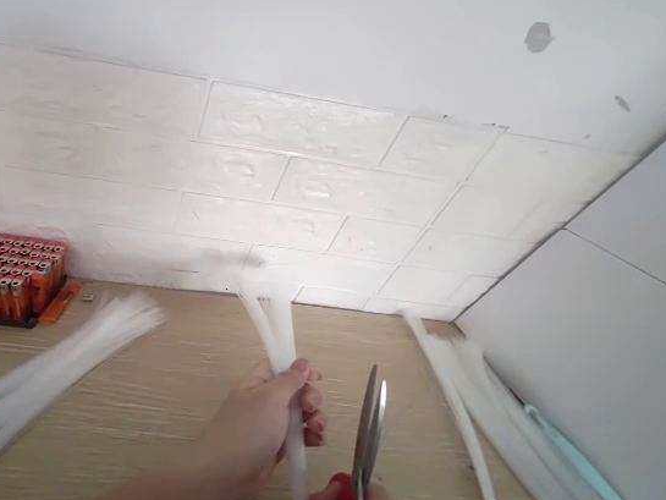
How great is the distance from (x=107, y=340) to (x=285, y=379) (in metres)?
0.206

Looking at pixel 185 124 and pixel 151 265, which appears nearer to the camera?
pixel 185 124

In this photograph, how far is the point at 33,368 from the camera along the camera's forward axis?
295 mm

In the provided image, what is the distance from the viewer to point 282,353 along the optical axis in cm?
33.7

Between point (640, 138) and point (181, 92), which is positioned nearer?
point (181, 92)

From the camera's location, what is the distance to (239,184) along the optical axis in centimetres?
41.5

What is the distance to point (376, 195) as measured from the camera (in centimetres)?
47.1

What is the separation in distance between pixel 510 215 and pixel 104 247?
1.633 feet

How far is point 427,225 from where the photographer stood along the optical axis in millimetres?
522

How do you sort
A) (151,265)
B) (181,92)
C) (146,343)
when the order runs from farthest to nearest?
(151,265) > (146,343) > (181,92)

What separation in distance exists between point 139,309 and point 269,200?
23.2 centimetres

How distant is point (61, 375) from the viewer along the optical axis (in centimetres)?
31.2

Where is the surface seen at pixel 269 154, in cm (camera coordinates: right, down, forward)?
(-6.4, -13.3, 39.9)

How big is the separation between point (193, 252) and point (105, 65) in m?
0.293

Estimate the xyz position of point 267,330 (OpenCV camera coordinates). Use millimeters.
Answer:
(-59, 95, 352)

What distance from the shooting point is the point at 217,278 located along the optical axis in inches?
20.16

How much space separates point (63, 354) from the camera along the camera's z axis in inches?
12.57

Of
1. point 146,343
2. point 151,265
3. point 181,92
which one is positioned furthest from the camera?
point 151,265

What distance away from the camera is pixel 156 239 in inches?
17.50

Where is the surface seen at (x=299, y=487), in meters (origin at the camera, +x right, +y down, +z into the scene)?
(-0.024, 0.200, 0.272)

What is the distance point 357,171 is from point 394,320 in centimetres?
30.4

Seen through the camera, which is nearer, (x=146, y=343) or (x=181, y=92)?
(x=181, y=92)

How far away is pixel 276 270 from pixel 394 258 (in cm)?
15.2
